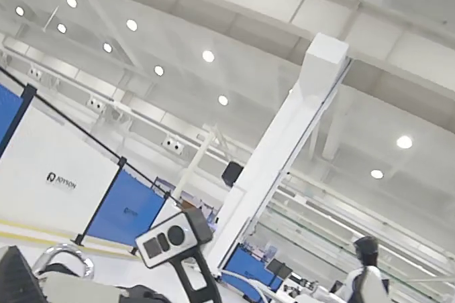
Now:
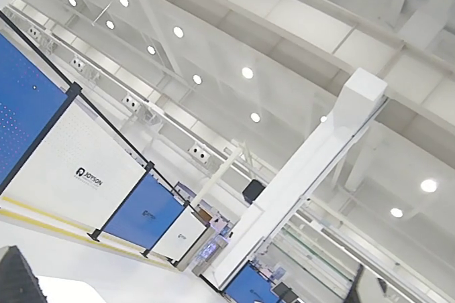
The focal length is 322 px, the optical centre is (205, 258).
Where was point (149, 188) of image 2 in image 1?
[125, 184]
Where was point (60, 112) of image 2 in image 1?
[18, 117]
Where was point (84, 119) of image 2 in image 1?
[47, 122]
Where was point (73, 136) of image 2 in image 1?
[38, 141]
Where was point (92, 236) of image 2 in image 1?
[76, 241]
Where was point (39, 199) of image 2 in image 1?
[13, 211]
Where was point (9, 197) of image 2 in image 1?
out of view
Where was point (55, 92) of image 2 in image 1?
[10, 97]
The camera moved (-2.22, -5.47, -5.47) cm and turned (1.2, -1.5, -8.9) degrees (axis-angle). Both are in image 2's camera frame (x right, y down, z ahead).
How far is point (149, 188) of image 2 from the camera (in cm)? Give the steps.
Match in image 1: (125, 184)
Lens distortion: small
With the camera's turn undone = (125, 184) rotated by (-1.2, 1.5, 8.9) degrees = (146, 181)
Parallax in y = 181 − 188 = -7 px, too small to triangulate
Depth ≈ 404.5 cm
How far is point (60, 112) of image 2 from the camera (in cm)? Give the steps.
Match in image 1: (18, 117)
Lens distortion: too large to triangulate
Depth ≈ 247.4 cm
